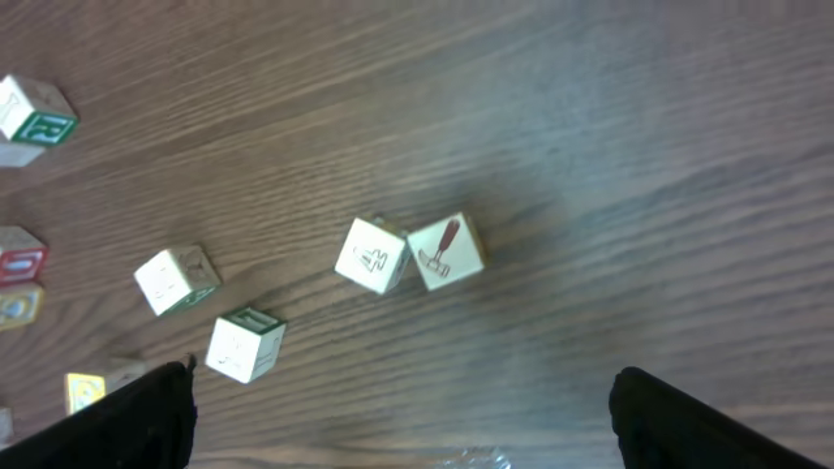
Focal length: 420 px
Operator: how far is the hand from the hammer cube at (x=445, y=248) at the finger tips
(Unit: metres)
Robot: 0.116
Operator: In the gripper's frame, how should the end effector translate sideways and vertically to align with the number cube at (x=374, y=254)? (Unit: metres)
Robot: left 0.020, then down 0.029
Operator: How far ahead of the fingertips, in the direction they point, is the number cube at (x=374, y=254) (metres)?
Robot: 0.120
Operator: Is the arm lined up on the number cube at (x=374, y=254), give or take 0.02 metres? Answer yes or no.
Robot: no
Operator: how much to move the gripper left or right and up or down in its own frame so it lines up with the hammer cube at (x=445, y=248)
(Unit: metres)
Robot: right 0.015, then down 0.022
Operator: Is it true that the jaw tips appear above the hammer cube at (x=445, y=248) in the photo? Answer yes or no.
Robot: no
